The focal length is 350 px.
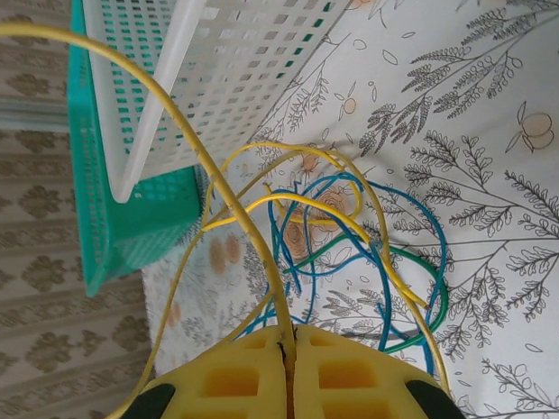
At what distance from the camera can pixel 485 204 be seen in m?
0.145

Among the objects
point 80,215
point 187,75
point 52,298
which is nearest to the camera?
point 187,75

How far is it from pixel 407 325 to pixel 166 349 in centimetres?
48.2

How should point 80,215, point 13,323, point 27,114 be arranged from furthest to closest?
point 27,114
point 13,323
point 80,215

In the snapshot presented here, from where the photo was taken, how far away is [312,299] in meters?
0.244

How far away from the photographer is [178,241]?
18.61 inches

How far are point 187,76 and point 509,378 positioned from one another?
19.6cm

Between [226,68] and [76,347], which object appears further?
[76,347]

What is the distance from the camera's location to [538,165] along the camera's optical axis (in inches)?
5.06

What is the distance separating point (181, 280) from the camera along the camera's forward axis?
47.8cm

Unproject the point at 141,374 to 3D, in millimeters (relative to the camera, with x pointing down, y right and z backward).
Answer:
(324, -272, -692)

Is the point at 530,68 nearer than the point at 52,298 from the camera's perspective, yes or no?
Yes

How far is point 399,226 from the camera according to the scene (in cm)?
18.2

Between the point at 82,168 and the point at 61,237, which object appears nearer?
the point at 82,168

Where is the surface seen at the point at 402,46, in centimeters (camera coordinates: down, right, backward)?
(-8.2, 6.2, -17.4)

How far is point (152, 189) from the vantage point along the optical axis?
0.358 m

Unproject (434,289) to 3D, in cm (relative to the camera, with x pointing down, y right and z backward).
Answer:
(3.8, 7.3, -16.5)

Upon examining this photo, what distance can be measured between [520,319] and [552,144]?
68 millimetres

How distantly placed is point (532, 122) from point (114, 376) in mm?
760

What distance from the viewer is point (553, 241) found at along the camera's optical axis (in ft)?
0.414

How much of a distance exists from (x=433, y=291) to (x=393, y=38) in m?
0.128

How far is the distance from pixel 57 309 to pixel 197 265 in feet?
1.337

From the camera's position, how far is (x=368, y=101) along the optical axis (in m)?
0.194
